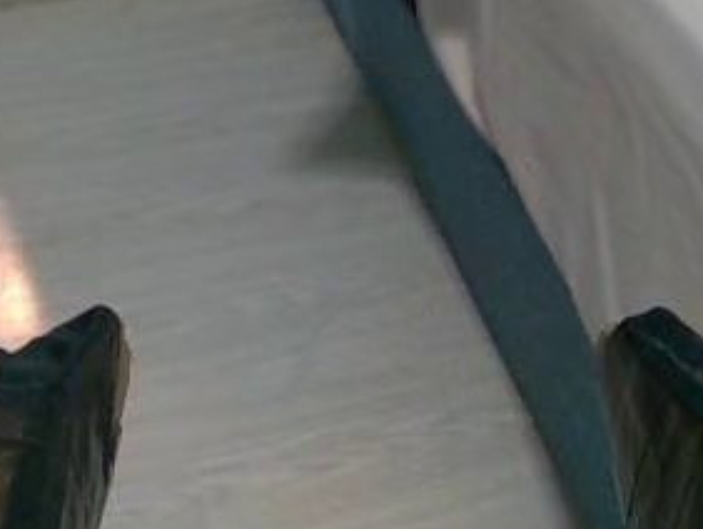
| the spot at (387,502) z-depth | 88 centimeters |
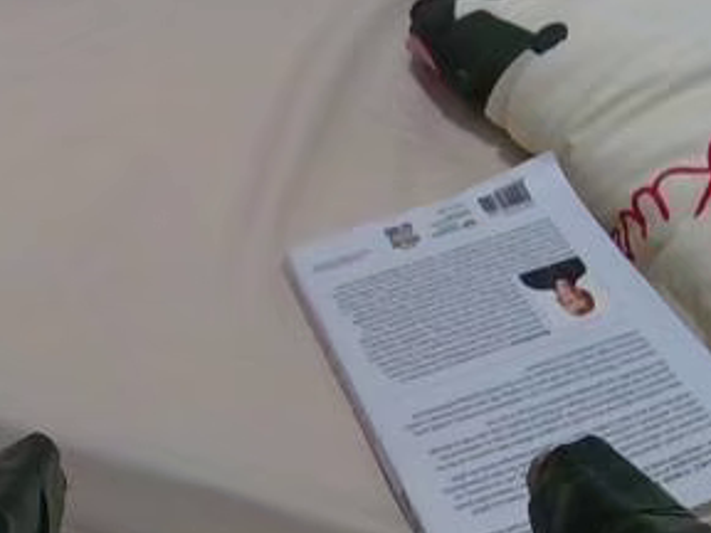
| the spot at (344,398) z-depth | 49 centimeters |
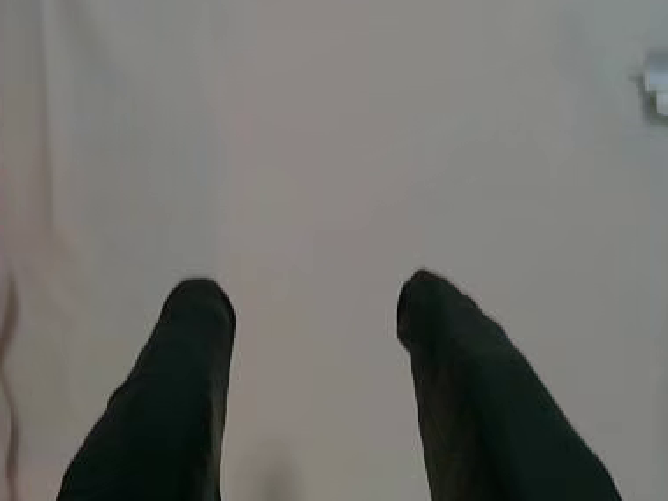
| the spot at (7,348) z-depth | 31 centimeters |
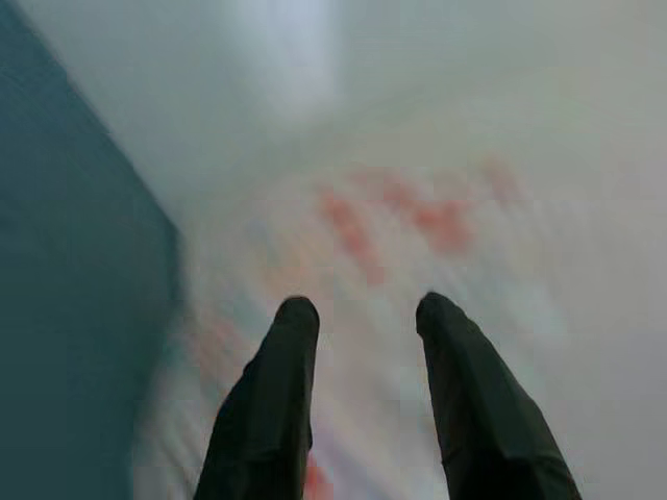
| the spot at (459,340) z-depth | 8 centimeters |
